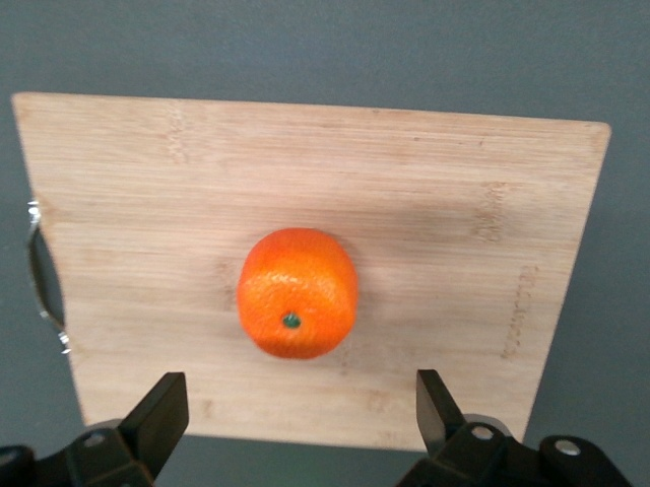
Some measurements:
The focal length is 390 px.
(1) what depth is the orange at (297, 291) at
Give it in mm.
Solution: 192
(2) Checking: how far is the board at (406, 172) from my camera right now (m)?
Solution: 0.223
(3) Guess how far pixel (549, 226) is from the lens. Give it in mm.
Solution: 230
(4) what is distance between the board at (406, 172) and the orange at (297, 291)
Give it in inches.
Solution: 3.6
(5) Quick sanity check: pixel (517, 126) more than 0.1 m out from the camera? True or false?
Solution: true
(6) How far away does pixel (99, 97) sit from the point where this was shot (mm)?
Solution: 217
